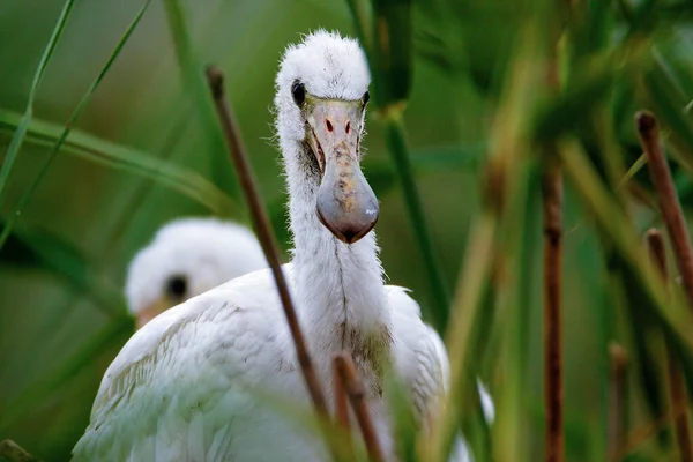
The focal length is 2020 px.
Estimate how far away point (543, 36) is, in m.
1.264
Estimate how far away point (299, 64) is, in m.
1.874
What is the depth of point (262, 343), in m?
1.816
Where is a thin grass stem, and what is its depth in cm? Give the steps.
Pixel: (266, 243)
Endpoints: (210, 66), (335, 454)
Apparent size = sqrt((335 - 210)^2 + (454 - 66)^2) = 408 px
True size: about 25.0 cm
Depth = focal length * true size / apparent size = 2020 * 25.0 / 408 = 123.8 cm
